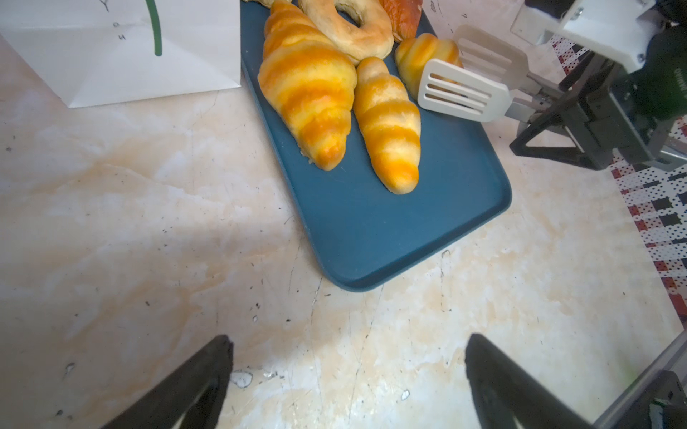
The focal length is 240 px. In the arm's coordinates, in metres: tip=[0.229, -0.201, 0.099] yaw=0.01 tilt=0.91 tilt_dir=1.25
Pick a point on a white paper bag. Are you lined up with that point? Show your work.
White paper bag: at (89, 45)
Where the gripper would land if lowered vertically: (296, 335)
Error right in the picture ≈ -0.133 m
Error up in the picture ≈ 0.139 m
Picture right, in the arm's axes = (cos(yaw), sin(yaw)) = (cos(0.01), sin(0.01)) = (1.000, 0.010)
Picture up, in the arm's axes = (-sin(yaw), cos(yaw)) = (-0.010, 1.000)
Move = error right * picture right + error up * picture up = -0.133 * (1.000, 0.010) + 0.139 * (-0.010, 1.000) = (-0.134, 0.138) m
Target = tip + move = (0.229, -0.201) + (-0.134, 0.138) = (0.095, -0.063) m
Distance to move = sqrt((-0.134)^2 + 0.138^2) = 0.192 m
Lined up (within 0.02 m)? 0.192 >= 0.02, so no
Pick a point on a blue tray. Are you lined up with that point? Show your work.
Blue tray: at (373, 231)
Where the gripper would land if lowered vertically: (296, 335)
Error right in the picture ≈ 0.063 m
Error up in the picture ≈ 0.077 m
Picture right, in the arm's axes = (cos(yaw), sin(yaw)) = (cos(0.01), sin(0.01)) = (1.000, 0.010)
Picture up, in the arm's axes = (-sin(yaw), cos(yaw)) = (-0.010, 1.000)
Move = error right * picture right + error up * picture up = 0.063 * (1.000, 0.010) + 0.077 * (-0.010, 1.000) = (0.062, 0.078) m
Target = tip + move = (0.229, -0.201) + (0.062, 0.078) = (0.291, -0.123) m
Distance to move = sqrt(0.062^2 + 0.078^2) = 0.100 m
Lined up (within 0.02 m)? 0.100 >= 0.02, so no
